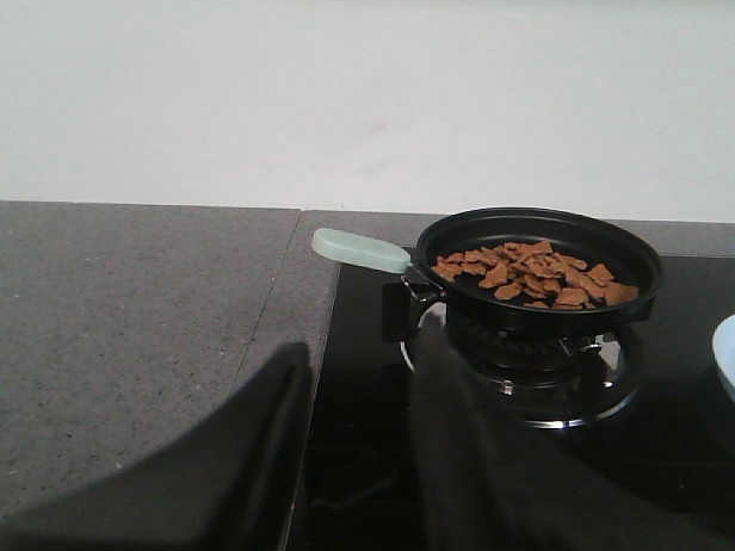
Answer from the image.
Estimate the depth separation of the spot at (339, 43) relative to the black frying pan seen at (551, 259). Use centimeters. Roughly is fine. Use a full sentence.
The depth offset of the spot at (339, 43) relative to the black frying pan seen at (551, 259) is 19 cm.
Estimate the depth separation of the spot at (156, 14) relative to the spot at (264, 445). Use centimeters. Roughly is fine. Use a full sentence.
The depth offset of the spot at (156, 14) relative to the spot at (264, 445) is 51 cm.
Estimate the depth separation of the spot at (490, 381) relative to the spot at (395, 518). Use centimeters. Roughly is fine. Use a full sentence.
The depth offset of the spot at (490, 381) relative to the spot at (395, 518) is 9 cm.
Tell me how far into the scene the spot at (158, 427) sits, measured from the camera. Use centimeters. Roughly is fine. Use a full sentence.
Along the camera's viewing axis, the spot at (158, 427) is 39 cm out.
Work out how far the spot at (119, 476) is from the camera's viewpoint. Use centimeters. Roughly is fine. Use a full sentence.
The camera sees the spot at (119, 476) at a depth of 7 cm.
